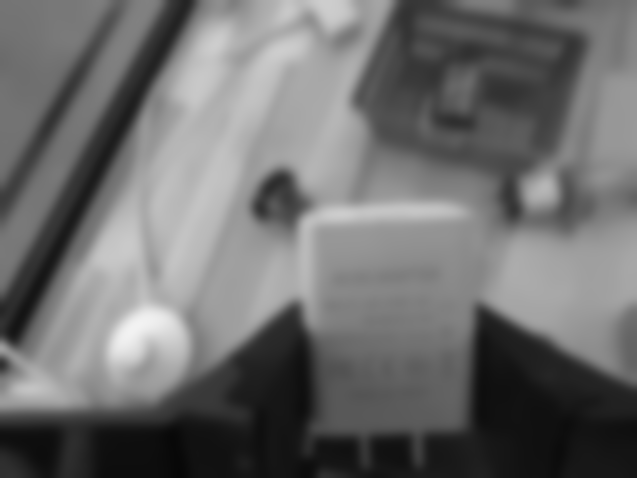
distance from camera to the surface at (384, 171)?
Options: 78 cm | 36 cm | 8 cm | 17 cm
36 cm

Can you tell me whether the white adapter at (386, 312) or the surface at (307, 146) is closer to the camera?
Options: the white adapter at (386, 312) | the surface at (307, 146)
the white adapter at (386, 312)

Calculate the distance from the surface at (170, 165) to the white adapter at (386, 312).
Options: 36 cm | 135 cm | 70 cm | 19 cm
36 cm

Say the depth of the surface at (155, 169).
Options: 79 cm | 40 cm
40 cm

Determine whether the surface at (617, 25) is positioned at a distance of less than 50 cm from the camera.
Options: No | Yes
Yes

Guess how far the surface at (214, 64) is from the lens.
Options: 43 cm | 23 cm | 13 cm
43 cm

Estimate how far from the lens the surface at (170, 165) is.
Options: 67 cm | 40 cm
40 cm

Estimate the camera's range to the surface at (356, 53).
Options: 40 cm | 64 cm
40 cm

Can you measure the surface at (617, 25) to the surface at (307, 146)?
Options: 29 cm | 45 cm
29 cm

